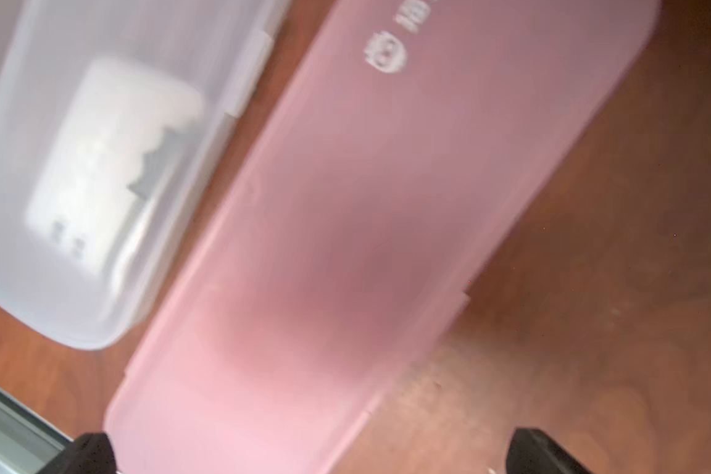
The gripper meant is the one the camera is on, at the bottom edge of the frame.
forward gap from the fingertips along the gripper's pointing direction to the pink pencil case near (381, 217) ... 6 cm
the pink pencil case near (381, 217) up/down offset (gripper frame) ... Up: 3 cm
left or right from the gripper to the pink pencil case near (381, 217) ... Right
